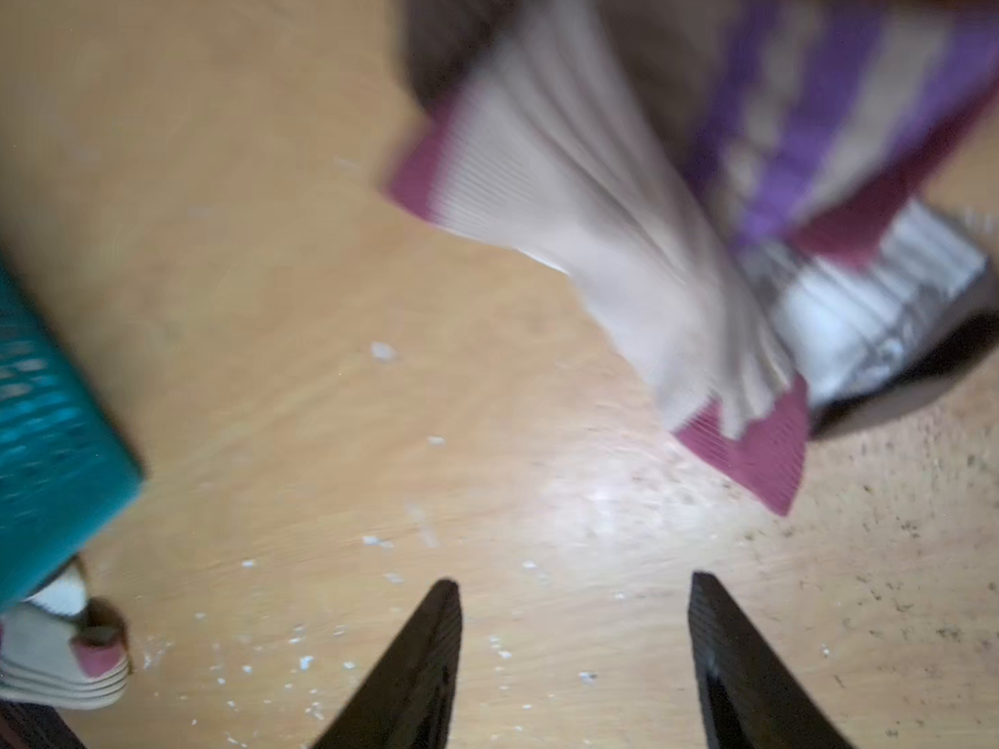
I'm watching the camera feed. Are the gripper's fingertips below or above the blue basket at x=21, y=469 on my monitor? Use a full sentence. The gripper's fingertips appear below the blue basket at x=21, y=469 in the camera image.
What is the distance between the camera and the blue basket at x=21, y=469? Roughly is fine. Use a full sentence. The blue basket is at a depth of 10 inches.
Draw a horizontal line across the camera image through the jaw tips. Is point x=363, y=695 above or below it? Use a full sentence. In the camera image, point x=363, y=695 is below the jaw tips.
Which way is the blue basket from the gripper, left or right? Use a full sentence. To line up with the blue basket, the gripper must shift left.
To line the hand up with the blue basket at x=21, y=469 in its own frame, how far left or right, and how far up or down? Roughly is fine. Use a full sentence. The in-plane displacement from the gripper axis to the blue basket at x=21, y=469 amounts to 12 inches to the left and 3 inches down.
